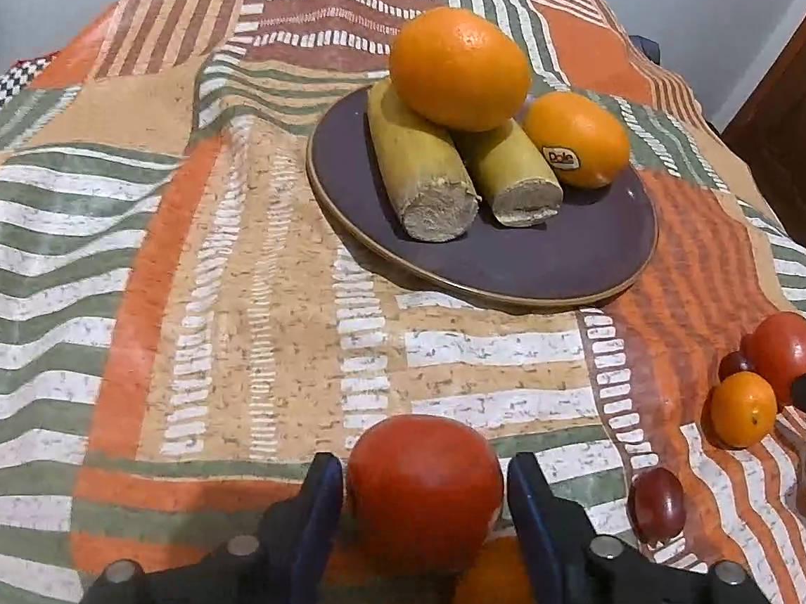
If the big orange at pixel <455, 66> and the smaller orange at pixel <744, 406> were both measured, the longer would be the big orange.
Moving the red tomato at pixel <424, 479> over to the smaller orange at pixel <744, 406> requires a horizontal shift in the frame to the right.
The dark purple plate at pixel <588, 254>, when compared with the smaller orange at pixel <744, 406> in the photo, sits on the left.
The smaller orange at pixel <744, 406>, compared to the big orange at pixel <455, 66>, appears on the right side in the image.
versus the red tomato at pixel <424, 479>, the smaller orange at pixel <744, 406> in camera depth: farther
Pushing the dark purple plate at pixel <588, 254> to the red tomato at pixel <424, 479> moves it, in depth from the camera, closer
